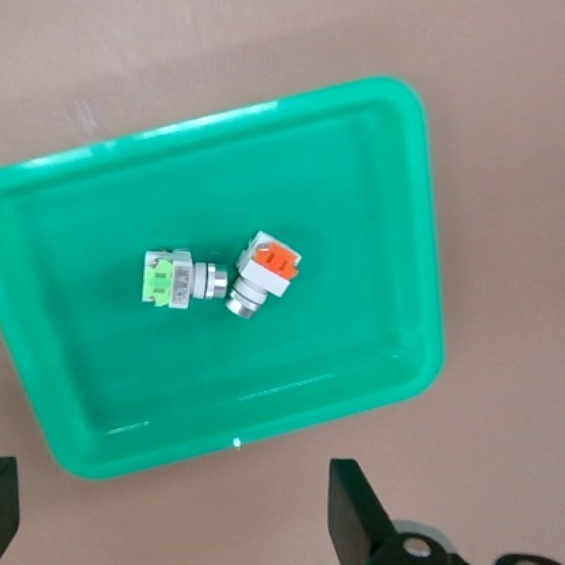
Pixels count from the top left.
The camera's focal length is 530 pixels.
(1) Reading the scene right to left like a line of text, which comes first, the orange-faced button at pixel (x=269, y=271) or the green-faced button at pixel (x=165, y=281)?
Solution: The orange-faced button
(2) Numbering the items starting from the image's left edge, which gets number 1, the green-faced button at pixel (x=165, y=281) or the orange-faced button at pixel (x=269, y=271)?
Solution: The green-faced button
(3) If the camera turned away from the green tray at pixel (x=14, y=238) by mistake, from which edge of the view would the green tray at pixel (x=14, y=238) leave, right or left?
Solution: Left
